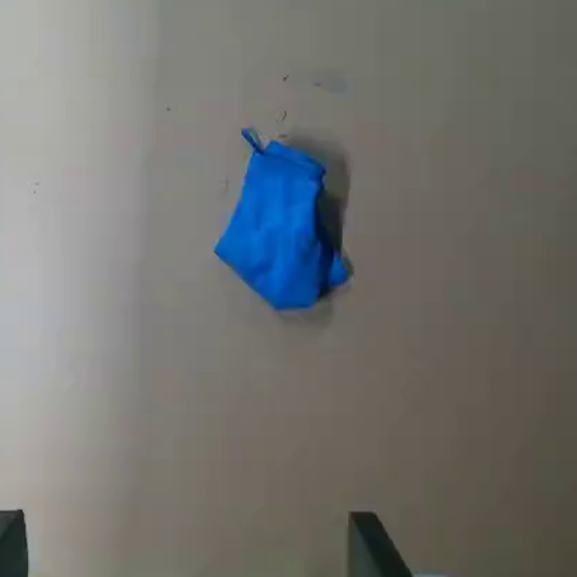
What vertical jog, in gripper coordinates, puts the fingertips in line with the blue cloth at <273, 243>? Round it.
It's 0.09 meters up in the gripper's frame.
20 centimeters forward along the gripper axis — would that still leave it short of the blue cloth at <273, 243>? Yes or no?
Yes
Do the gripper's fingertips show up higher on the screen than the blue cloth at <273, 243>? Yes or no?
No.
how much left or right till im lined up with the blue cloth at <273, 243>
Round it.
Something like 0.06 meters right.
